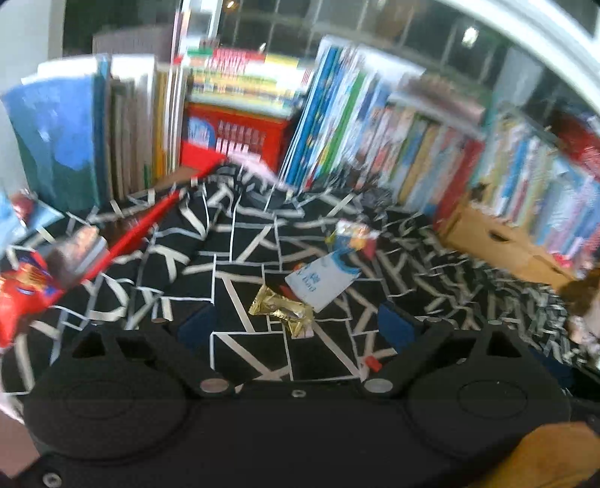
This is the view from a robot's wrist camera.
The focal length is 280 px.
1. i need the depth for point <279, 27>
0.636 meters
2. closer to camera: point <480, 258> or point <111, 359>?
point <111, 359>
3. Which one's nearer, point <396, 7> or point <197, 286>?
point <197, 286>
